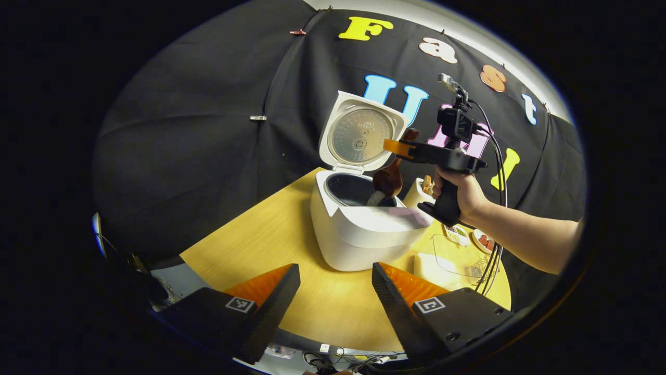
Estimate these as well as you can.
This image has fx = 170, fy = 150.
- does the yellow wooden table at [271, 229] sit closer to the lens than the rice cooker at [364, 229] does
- No.
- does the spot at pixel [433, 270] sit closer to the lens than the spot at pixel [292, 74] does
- Yes.
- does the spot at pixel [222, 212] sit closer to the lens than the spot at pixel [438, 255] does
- No.
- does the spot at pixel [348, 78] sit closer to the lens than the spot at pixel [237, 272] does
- No.
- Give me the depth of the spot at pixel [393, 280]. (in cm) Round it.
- Around 11 cm.
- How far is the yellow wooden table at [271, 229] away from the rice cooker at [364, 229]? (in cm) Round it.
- Around 27 cm.
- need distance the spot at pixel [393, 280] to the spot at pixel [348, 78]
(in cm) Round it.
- Around 93 cm.
